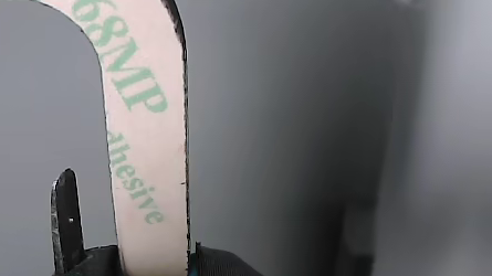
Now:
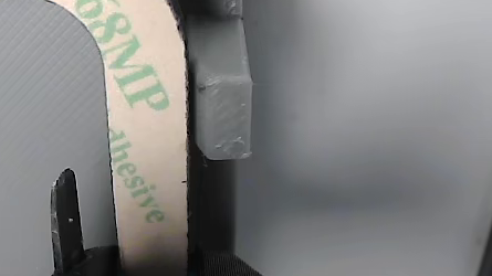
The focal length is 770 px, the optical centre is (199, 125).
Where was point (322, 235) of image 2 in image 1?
[455, 149]
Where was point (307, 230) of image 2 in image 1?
[445, 142]
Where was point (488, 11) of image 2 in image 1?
out of view
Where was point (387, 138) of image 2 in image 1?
out of view
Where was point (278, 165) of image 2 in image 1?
[428, 81]
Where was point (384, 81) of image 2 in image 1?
out of view
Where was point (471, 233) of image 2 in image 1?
out of view
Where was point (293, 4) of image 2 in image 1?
out of view
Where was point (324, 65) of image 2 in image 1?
[469, 3]
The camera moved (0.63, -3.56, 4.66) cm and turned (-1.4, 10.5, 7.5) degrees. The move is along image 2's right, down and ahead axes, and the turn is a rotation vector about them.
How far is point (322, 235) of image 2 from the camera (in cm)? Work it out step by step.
Match in image 1: (455, 149)
Lens distortion: too large to triangulate
Estimated depth ≈ 20.1 cm
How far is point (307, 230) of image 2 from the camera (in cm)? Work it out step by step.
Match in image 1: (445, 142)
Lens distortion: too large to triangulate
Estimated depth ≈ 20.0 cm
